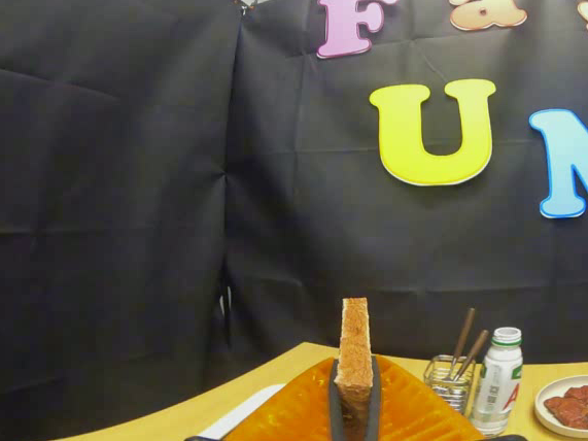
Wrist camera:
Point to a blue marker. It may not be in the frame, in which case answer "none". none
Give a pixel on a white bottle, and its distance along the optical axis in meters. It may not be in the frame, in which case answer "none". (x=499, y=382), 0.323 m
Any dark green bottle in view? no
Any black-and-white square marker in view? no
